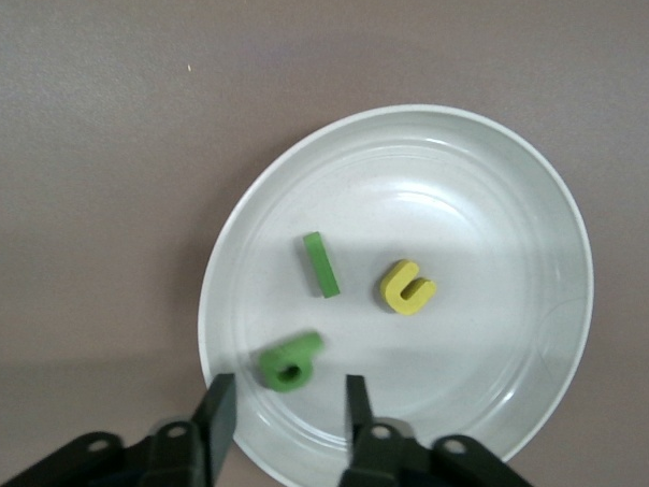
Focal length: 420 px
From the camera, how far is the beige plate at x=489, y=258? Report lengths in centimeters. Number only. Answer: 22.2
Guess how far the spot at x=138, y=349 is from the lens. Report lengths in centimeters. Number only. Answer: 19.8
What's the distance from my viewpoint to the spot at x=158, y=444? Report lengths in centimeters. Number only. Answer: 11.0
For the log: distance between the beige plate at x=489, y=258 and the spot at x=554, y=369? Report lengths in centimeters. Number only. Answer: 7.2
